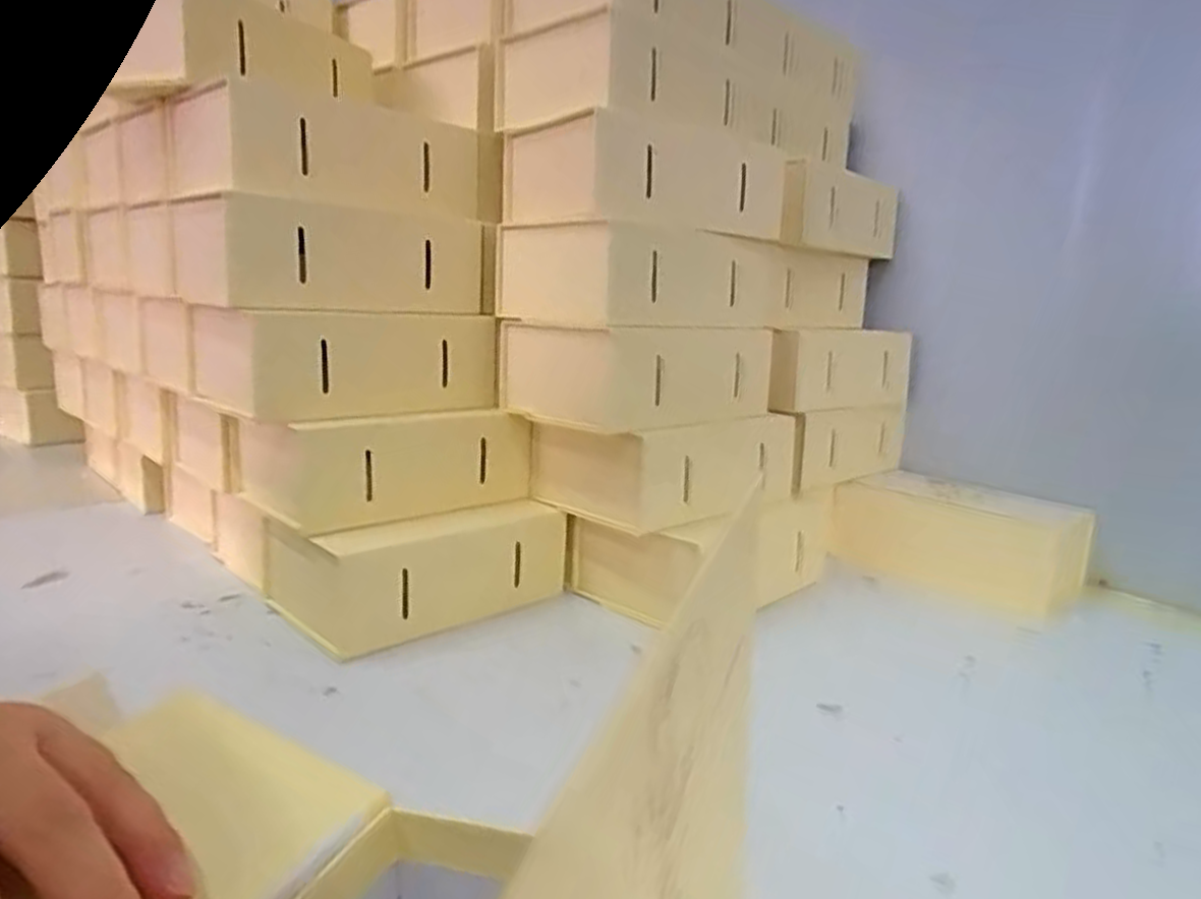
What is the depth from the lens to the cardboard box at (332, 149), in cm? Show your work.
Edge pixels: (168, 137), (496, 159)
Physical size across the view ≈ 20.9 cm
Apparent size = sqrt((496 - 168)^2 + (159 - 137)^2) = 329 px
Focal length ≈ 790 px
Depth = focal length * physical size / apparent size = 790 * 20.9 / 329 = 50.2 cm
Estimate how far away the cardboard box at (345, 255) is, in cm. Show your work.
Edge pixels: (173, 249), (480, 258)
Physical size across the view ≈ 19.3 cm
Apparent size = sqrt((480 - 173)^2 + (258 - 249)^2) = 307 px
Depth = focal length * physical size / apparent size = 790 * 19.3 / 307 = 49.7 cm
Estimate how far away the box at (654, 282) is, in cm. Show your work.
Edge pixels: (497, 272), (775, 272)
Physical size across the view ≈ 19.1 cm
Apparent size = 775 - 497 = 278 px
Depth = focal length * physical size / apparent size = 790 * 19.1 / 278 = 54.3 cm
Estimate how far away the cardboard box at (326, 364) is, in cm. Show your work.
Edge pixels: (194, 364), (495, 372)
Physical size across the view ≈ 19.2 cm
Apparent size = sqrt((495 - 194)^2 + (372 - 364)^2) = 301 px
Depth = focal length * physical size / apparent size = 790 * 19.2 / 301 = 50.4 cm
